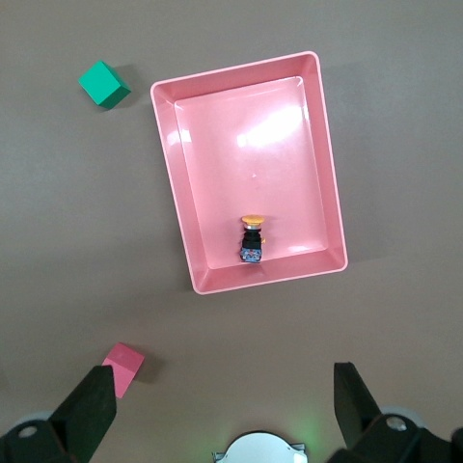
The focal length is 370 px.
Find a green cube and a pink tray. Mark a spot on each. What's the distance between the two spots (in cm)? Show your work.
Green cube: pixel (102, 82), depth: about 57.1 cm
Pink tray: pixel (243, 129), depth: about 62.5 cm
Gap in the image plane: about 22.4 cm
Depth gap = 62.5 - 57.1 = 5.4 cm
Straight-line distance = sqrt(gap in the image plane^2 + depth gap^2) = sqrt(22.4^2 + 5.4^2) = 23.0 cm
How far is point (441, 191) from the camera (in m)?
0.639
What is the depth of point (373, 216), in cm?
65.1
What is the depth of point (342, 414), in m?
0.135
